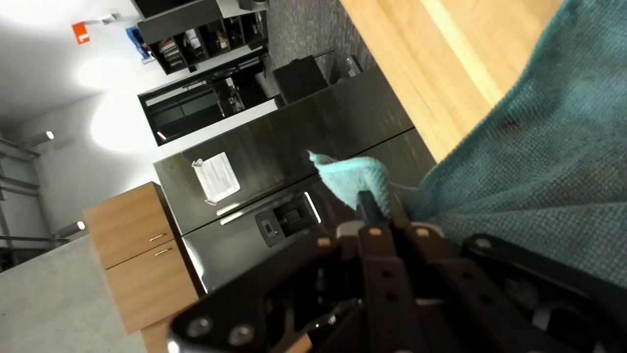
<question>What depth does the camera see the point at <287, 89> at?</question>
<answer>2.75 m</answer>
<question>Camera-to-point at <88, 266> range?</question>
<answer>3.59 m</answer>
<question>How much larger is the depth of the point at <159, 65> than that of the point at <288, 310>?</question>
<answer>4.83 m</answer>
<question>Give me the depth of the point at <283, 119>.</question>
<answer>2.14 m</answer>
